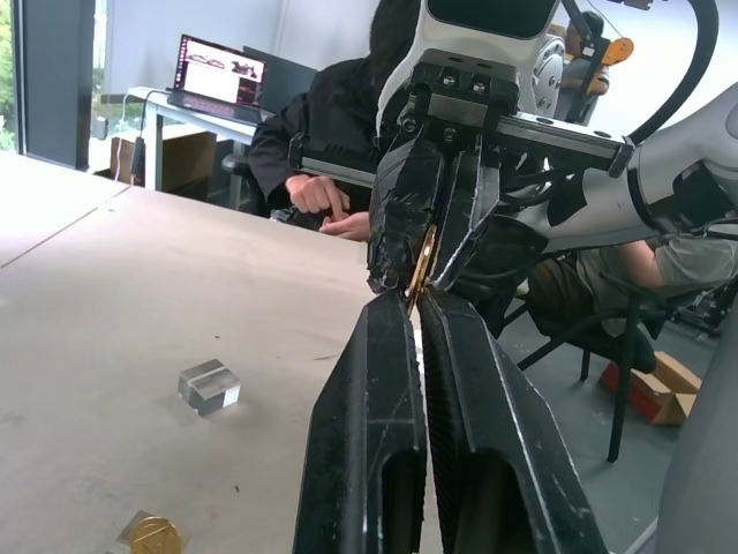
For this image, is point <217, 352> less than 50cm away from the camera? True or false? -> True.
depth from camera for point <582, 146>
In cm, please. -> About 15.9cm from the camera.
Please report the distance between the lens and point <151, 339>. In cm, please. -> Estimated at 33.7cm.
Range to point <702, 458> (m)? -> Close to 0.234m.
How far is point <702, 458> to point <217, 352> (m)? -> The distance is about 0.307m.
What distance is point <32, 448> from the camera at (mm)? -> It's 232mm away.
